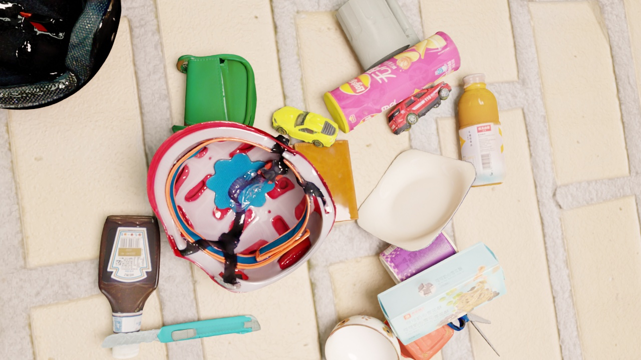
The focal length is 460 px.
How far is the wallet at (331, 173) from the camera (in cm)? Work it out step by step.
Edge pixels: (336, 140), (347, 220)
Physical size ≈ 12.8 cm
Apparent size = √((347 - 336)² + (220 - 140)²) = 81 px
Distance from the camera = focal length · physical size / apparent size = 460 · 12.8 / 81 = 72.7 cm
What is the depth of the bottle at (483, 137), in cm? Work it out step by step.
Edge pixels: (473, 74), (486, 185)
Physical size ≈ 19.0 cm
Apparent size = √((486 - 473)² + (185 - 74)²) = 112 px
Distance from the camera = focal length · physical size / apparent size = 460 · 19.0 / 112 = 78.0 cm
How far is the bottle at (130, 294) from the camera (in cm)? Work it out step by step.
Edge pixels: (131, 215), (124, 358)
Physical size ≈ 20.2 cm
Apparent size = √((131 - 124)² + (358 - 215)²) = 143 px
Distance from the camera = focal length · physical size / apparent size = 460 · 20.2 / 143 = 65.0 cm
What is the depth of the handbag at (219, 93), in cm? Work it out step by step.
Edge pixels: (173, 125), (253, 124)
Physical size ≈ 11.8 cm
Apparent size = √((253 - 173)² + (125 - 124)²) = 80 px
Distance from the camera = focal length · physical size / apparent size = 460 · 11.8 / 80 = 67.8 cm
